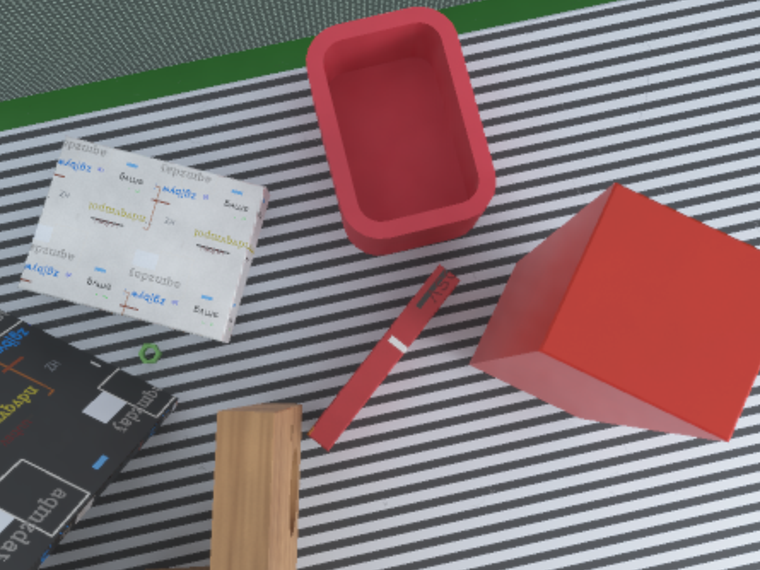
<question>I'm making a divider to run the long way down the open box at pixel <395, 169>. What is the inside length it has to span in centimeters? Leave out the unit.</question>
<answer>9.1</answer>
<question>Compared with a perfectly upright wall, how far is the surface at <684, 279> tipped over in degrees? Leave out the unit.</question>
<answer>90</answer>
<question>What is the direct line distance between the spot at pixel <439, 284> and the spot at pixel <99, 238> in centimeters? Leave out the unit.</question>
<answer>17.1</answer>
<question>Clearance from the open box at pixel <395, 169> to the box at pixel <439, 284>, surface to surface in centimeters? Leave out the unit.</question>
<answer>1.6</answer>
